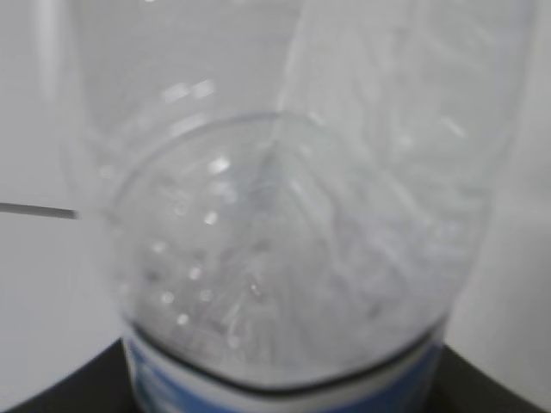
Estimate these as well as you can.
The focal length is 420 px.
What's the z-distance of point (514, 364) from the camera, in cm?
23.7cm.
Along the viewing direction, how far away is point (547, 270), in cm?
22.4cm.
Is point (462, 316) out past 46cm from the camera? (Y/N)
N.
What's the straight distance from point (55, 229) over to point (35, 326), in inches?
3.6in.
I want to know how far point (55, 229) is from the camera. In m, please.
0.368m.
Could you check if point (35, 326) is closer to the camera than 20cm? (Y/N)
N.
